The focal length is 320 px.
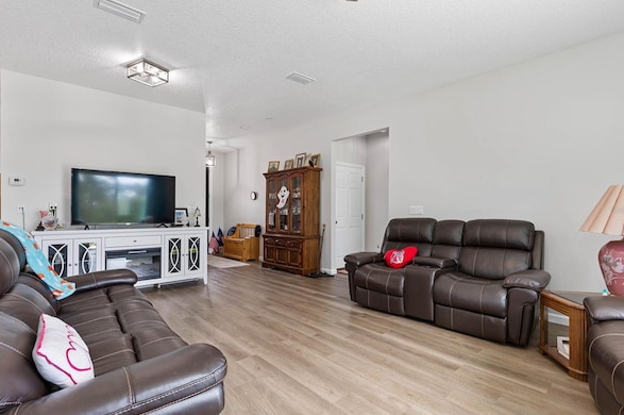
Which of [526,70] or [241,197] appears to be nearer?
[526,70]

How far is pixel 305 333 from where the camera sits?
9.33 ft

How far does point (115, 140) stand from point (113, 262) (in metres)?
1.71

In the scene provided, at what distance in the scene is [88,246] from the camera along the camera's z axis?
3.88 m

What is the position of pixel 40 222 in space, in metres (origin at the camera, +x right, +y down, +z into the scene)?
(-3.29, 0.19, 3.81)

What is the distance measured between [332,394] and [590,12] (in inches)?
138

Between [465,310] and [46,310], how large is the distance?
9.88ft

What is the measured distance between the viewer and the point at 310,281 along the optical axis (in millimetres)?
5082

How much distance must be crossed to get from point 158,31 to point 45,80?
2.22 m

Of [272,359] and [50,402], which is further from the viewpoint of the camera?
[272,359]

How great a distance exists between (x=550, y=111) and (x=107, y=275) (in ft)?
14.6

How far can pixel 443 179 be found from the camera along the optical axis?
4.11m

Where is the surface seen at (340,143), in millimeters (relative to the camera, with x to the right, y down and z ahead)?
(517, -1166, 5769)

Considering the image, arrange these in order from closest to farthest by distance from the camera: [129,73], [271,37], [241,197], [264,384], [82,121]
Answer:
[264,384] → [271,37] → [129,73] → [82,121] → [241,197]

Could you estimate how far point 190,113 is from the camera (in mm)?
5182

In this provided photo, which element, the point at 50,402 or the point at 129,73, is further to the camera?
the point at 129,73

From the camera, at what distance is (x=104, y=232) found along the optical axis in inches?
156

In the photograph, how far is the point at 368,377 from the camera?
2.09m

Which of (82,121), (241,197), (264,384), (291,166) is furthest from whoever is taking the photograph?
(241,197)

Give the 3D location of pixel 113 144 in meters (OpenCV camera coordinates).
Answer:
(-2.81, -0.89, 4.45)

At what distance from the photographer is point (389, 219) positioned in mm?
4681

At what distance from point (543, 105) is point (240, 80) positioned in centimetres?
340

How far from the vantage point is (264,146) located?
23.3ft
